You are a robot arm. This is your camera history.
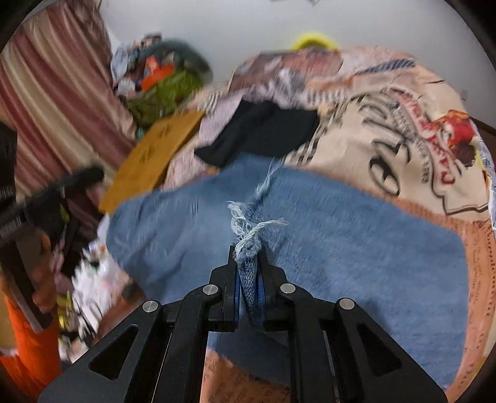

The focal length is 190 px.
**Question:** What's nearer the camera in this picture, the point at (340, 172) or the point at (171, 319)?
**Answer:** The point at (171, 319), I think.

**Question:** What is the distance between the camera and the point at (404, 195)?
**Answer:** Roughly 19.8 cm from the viewpoint.

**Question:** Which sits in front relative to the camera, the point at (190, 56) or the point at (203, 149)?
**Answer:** Closer: the point at (203, 149)

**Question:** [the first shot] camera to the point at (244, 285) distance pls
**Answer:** Maybe 9.7 cm.

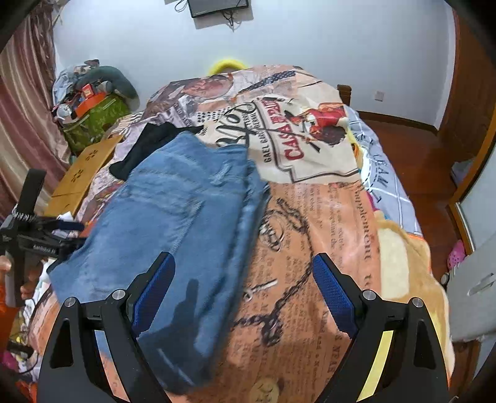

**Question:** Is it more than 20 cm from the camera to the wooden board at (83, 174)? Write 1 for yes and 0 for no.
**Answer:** 1

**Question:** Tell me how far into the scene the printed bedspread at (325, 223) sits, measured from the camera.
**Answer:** 26.7 cm.

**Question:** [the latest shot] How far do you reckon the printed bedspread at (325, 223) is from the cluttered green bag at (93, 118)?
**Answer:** 166.9 cm or so.

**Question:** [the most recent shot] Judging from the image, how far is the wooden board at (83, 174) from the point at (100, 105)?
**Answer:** Looks like 96.7 cm.

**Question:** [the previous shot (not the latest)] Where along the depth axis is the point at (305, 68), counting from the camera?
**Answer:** It's 45.5 cm away.

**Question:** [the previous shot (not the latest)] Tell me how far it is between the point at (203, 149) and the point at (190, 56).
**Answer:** About 127.7 cm.

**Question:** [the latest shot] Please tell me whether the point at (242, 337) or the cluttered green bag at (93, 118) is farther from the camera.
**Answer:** The cluttered green bag at (93, 118), by depth.

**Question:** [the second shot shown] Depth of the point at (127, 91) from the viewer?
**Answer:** 123.1 cm.

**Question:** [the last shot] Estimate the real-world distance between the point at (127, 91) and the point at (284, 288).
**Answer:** I'd say 182.7 cm.

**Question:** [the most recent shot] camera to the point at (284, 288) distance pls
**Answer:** It's 18.8 cm away.

